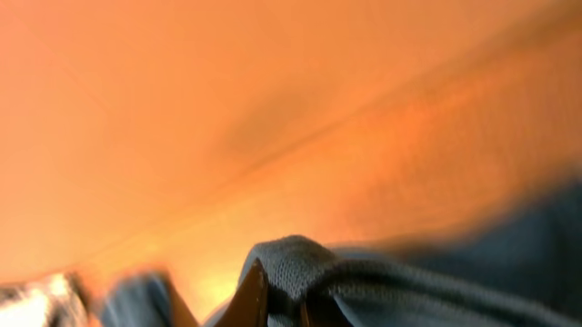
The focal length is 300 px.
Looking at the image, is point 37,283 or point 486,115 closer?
point 486,115

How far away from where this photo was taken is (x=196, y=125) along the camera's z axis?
0.261 meters

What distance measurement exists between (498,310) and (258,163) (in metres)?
0.253

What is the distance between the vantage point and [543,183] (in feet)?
0.624

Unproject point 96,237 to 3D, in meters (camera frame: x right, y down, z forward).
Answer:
(-0.305, 0.120, 0.466)

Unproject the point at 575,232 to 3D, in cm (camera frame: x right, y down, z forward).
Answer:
(17.1, 4.2, 17.5)

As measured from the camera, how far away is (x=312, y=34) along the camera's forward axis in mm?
196

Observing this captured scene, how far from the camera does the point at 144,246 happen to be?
45.5cm

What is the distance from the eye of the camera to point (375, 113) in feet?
0.930

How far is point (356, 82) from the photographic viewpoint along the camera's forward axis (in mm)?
251

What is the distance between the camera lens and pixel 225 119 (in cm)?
26.1

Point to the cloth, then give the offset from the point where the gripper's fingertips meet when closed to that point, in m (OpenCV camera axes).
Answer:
(300, 259), offset (0.004, -0.006, -0.006)

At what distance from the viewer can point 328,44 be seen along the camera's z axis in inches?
8.17

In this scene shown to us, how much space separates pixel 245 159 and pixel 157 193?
0.418 feet

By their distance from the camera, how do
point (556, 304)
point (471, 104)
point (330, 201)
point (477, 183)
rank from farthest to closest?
point (330, 201) → point (471, 104) → point (477, 183) → point (556, 304)

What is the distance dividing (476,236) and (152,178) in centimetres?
31.3

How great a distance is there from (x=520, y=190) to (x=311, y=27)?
0.581 ft

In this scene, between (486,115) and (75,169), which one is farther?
(75,169)
